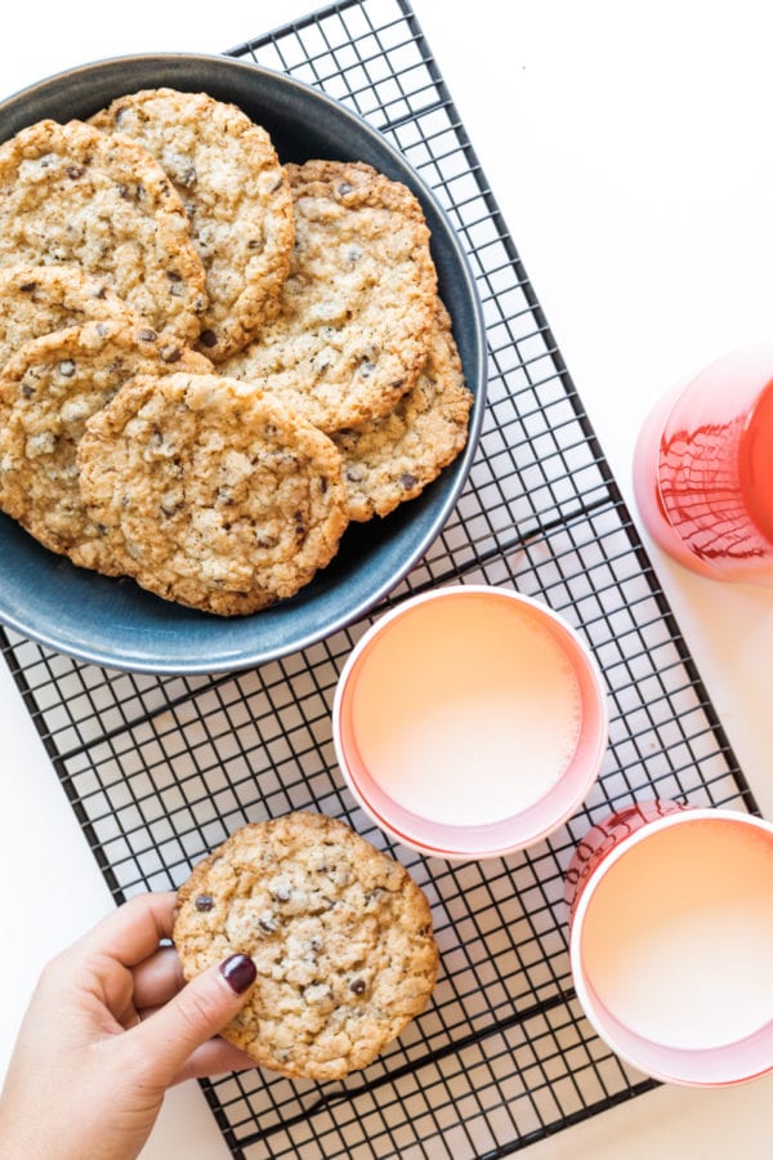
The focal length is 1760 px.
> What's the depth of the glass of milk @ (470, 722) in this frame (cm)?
54.6
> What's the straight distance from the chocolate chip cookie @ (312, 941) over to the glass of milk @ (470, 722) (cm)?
8.7
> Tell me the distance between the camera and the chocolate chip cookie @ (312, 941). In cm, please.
55.9
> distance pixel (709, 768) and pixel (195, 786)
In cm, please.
17.5
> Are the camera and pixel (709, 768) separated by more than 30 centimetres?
yes
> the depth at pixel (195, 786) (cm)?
59.5
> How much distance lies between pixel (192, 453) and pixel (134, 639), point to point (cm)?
6.0
